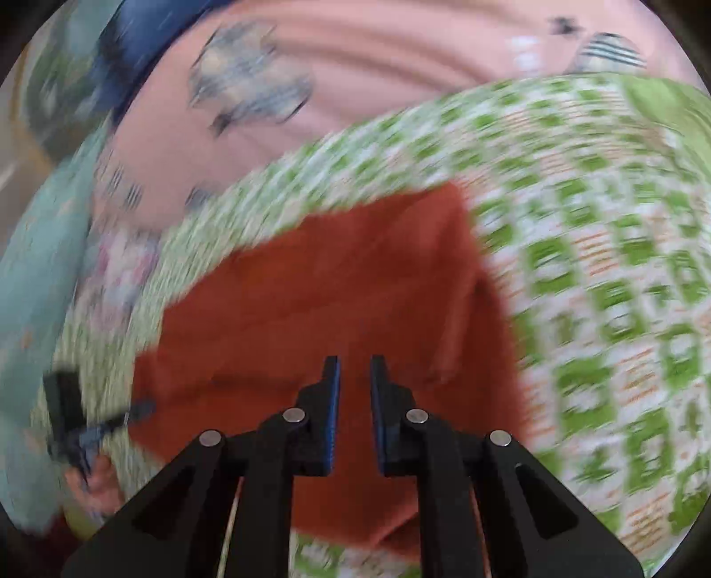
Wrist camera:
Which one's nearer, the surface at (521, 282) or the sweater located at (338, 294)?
surface at (521, 282)
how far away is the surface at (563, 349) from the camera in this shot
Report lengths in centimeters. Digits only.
12.8
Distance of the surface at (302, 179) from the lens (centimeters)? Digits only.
37.2
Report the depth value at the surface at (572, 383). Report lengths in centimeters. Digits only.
11.4
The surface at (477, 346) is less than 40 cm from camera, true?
yep
